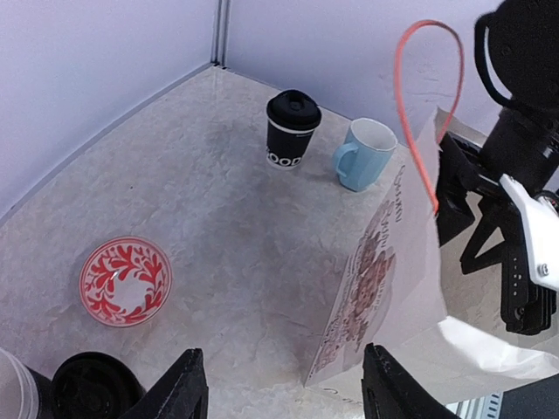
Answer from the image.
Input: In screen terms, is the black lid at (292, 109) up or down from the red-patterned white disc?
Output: up
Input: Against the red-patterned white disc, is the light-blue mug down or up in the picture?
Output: up
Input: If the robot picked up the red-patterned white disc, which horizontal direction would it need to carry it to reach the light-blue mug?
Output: right
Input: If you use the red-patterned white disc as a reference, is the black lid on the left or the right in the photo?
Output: right
